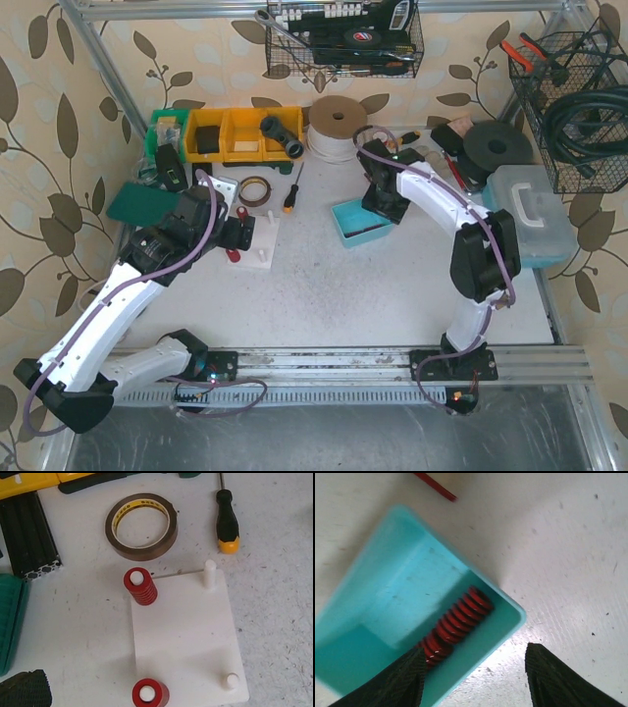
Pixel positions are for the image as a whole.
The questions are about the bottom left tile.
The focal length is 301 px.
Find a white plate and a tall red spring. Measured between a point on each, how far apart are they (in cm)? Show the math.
White plate: at (186, 636), depth ≈ 35.0 cm
Tall red spring: at (141, 587), depth ≈ 32.4 cm
Difference across the image ≈ 7.6 cm
Depth difference = 35.0 - 32.4 = 2.6 cm
Distance = √(difference across the image² + depth difference²) = √(7.6² + 2.6²) = 8.0 cm
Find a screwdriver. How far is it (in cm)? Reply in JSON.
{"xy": [225, 528], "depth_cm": 38.6}
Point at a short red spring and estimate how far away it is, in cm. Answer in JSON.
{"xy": [149, 695], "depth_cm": 27.9}
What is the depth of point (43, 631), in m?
0.382
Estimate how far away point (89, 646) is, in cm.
37.0
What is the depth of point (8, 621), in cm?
35.4
